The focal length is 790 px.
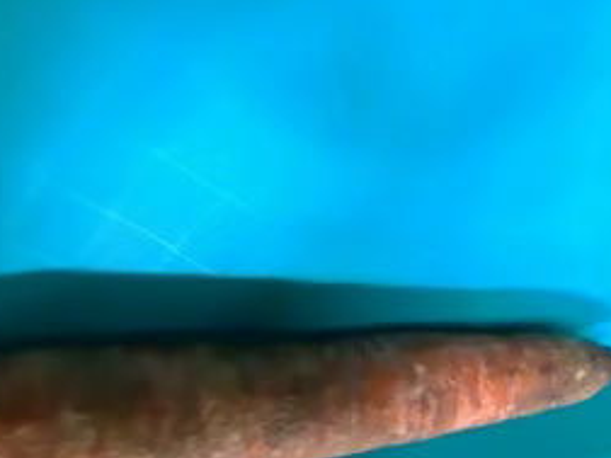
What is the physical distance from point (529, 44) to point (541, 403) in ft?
0.206

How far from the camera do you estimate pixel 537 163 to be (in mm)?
139

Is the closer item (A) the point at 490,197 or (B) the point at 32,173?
(B) the point at 32,173

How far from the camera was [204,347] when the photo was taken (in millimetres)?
130

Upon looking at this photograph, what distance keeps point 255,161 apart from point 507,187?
4.4 cm

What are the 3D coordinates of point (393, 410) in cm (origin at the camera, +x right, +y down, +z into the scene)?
(1.4, 3.0, 13.5)

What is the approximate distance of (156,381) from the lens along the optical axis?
12.1cm

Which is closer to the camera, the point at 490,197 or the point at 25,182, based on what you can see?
the point at 25,182

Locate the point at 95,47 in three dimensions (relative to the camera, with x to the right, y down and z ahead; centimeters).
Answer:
(-2.9, -2.5, 10.6)

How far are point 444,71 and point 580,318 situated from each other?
6.3cm

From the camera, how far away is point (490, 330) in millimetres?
157

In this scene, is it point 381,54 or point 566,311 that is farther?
point 566,311

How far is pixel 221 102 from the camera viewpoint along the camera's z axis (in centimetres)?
11.6

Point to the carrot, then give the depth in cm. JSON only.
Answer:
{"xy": [258, 413], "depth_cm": 12.5}

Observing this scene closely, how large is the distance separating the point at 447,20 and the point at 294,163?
1.18 inches

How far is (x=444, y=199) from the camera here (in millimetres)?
137

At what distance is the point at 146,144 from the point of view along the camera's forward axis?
0.116 m

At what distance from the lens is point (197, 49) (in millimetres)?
111
